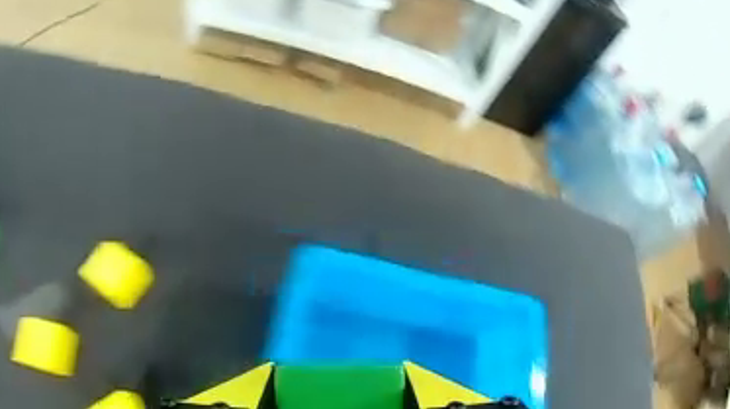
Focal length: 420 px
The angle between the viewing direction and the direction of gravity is 36°.
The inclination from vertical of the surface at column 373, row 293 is 4°.
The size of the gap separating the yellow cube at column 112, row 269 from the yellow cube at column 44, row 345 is 3 cm.
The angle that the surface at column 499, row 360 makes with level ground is 87°.
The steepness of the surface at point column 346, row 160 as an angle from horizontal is 0°.
